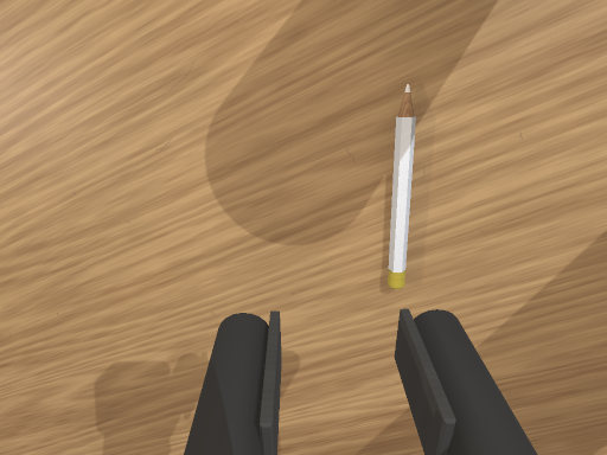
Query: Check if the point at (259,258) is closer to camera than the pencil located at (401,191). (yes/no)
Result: no
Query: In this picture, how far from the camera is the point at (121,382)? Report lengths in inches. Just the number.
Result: 9.5
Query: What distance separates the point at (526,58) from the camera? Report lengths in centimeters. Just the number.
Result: 15.1
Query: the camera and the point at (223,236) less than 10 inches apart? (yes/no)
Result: yes
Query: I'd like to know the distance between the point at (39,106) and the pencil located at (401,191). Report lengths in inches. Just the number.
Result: 6.9
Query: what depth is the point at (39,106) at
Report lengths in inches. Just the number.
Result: 7.3
